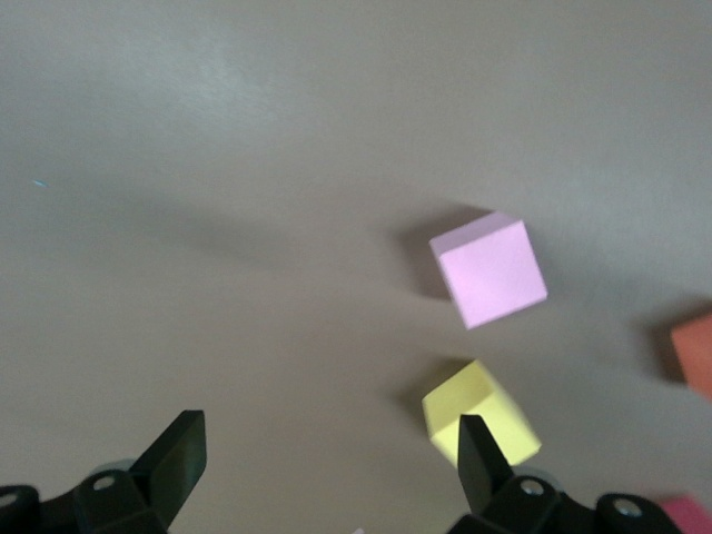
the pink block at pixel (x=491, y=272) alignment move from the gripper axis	Right 0.102 m and up 0.050 m
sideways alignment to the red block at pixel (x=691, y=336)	Right 0.287 m
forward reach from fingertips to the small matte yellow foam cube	0.179 m
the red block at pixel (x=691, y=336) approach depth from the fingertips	0.193 m
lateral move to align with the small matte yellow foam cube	Right 0.102 m
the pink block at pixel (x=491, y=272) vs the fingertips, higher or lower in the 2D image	Higher
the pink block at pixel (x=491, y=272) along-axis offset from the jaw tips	0.141 m
